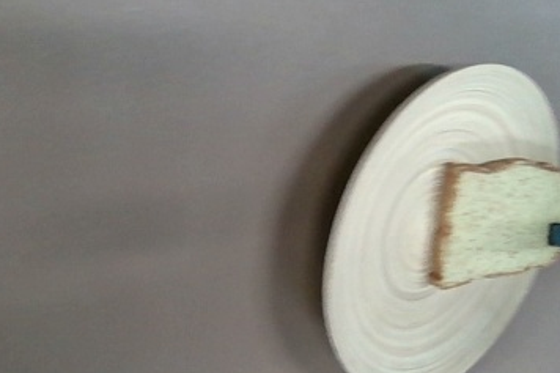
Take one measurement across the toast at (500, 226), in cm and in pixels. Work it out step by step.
Actual span ≈ 11.4 cm
Endpoints: (500, 159), (500, 276)
Apparent span = 276 − 159 = 117 px
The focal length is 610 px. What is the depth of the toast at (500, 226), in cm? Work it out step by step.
Depth = focal length × actual span ÷ apparent span = 610 × 11.4 ÷ 117 = 59.4 cm
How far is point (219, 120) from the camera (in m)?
0.403
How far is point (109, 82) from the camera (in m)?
0.352
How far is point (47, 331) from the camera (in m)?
0.378
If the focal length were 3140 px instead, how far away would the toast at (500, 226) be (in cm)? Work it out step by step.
Depth = focal length × actual span ÷ apparent span = 3140 × 11.4 ÷ 117 = 305.9 cm
